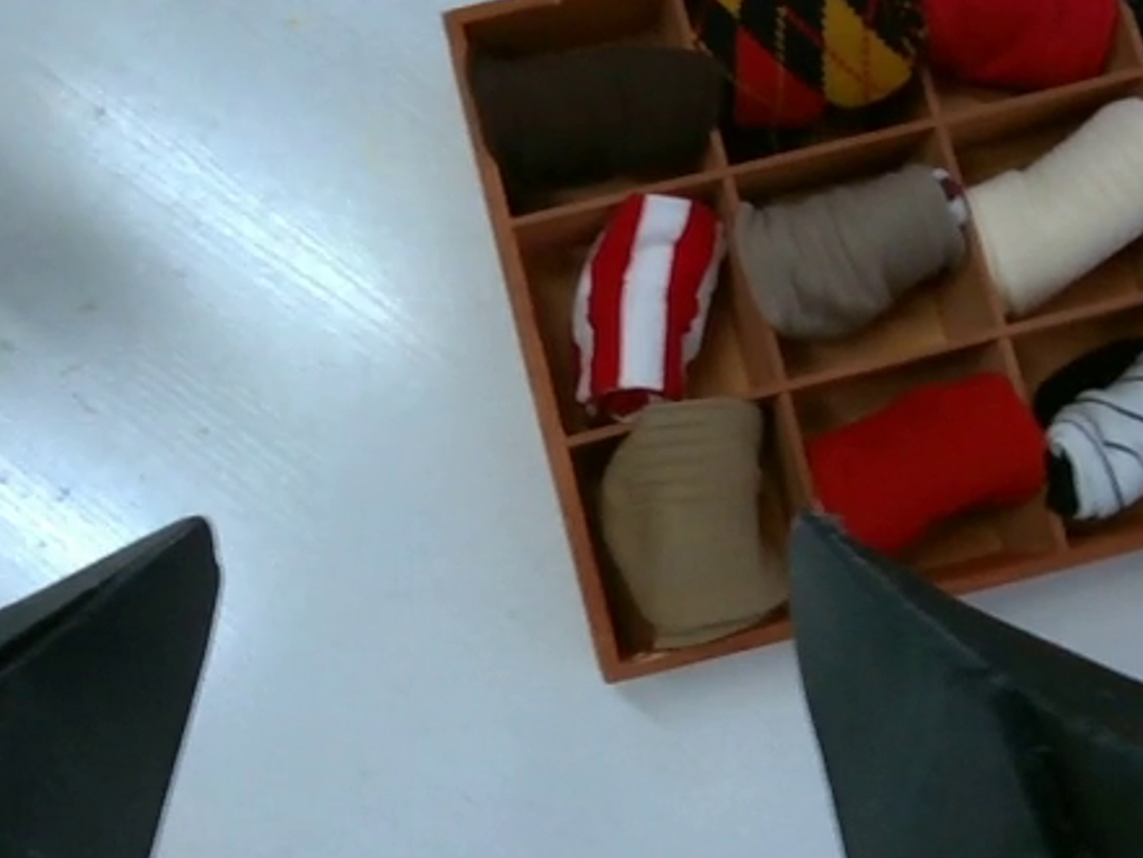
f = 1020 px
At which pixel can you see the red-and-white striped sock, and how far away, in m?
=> (644, 299), 0.37 meters
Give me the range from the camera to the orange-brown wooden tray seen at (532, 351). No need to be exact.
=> It's 0.38 meters away.
